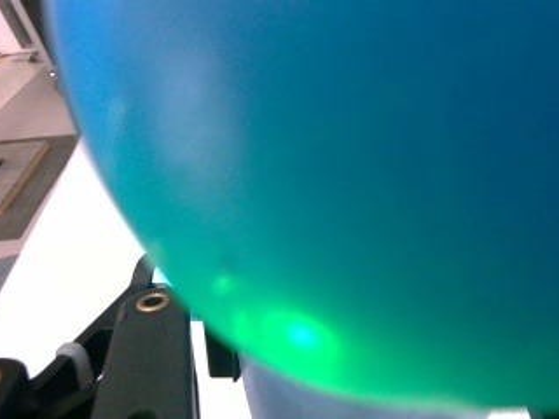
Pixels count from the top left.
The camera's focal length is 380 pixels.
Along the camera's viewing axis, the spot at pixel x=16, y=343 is 21 centimetres out.
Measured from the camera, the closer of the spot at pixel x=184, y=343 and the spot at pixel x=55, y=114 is the spot at pixel x=184, y=343.
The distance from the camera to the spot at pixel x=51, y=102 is 206 centimetres.
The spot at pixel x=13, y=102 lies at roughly 210 centimetres from the camera.
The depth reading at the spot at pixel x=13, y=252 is 123 centimetres.
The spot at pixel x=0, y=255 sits 122 centimetres from the camera.
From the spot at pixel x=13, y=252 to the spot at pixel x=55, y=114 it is 97 centimetres.
